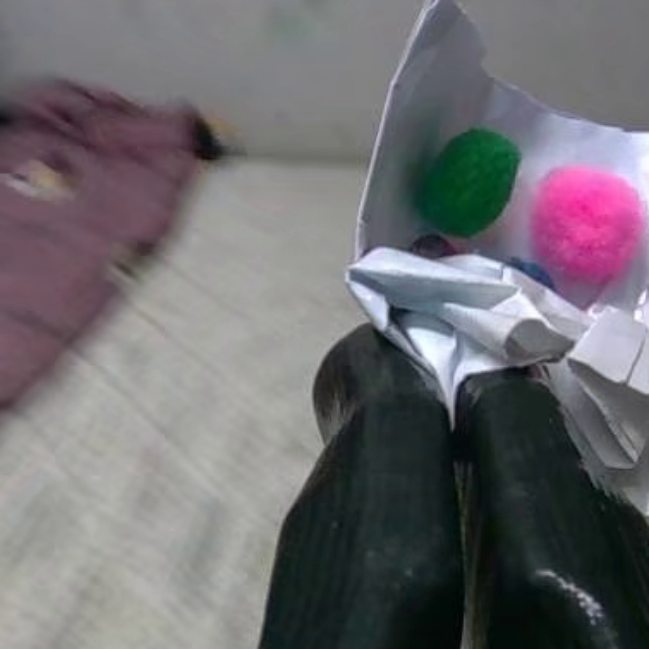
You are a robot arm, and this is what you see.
In image pixels, stepping by dx = x of the green pompom seen at (467, 179) minus x of the pink pompom seen at (588, 220) moves you which way, right or left?
Left

An arm moving in from the image's right side grabs the first object it reaches horizontally. Which is it, the green pompom seen at (467, 179) or the pink pompom seen at (588, 220)?
The pink pompom

